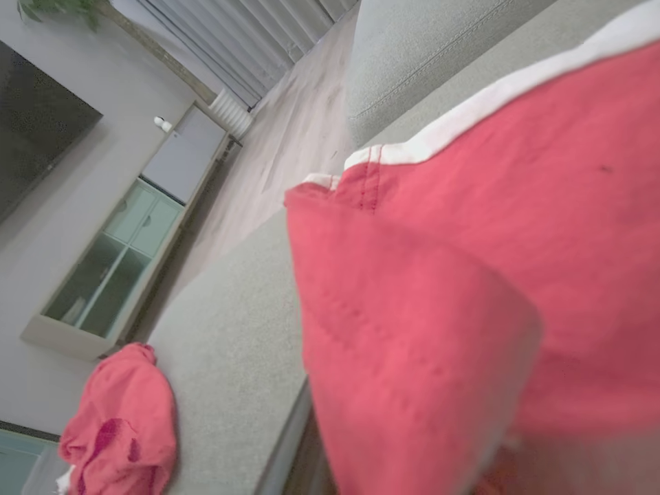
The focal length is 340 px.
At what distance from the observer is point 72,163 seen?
94.46 inches

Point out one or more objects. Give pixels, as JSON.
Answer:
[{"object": "red garment", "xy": [611, 207]}]

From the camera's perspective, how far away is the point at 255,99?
3948 mm

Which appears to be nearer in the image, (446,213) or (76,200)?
(446,213)

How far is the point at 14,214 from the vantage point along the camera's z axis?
204.2 centimetres

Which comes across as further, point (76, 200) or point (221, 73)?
point (221, 73)

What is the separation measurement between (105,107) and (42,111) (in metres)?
0.485

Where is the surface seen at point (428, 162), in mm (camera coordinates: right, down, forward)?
(35, -30, 120)

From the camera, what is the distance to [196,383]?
0.938ft

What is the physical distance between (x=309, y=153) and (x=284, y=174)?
0.176 metres

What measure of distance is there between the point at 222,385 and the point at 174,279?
7.171 ft

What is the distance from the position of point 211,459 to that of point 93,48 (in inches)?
141.78

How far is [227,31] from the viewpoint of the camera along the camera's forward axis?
3509 millimetres

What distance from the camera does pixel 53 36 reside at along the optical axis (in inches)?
104.56

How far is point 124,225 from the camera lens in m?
2.100

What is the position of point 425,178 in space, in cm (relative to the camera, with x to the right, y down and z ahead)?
(3.3, -2.4, 11.7)

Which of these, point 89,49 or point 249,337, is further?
point 89,49

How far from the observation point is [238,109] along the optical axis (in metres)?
3.329
